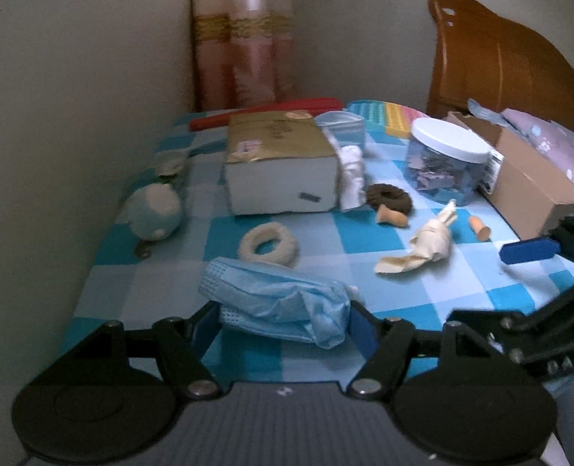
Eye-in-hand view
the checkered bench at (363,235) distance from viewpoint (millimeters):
239
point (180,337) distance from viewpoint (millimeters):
86
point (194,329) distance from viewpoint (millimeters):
106
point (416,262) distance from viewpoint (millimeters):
196
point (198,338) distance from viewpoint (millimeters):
110
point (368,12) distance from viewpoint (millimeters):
887
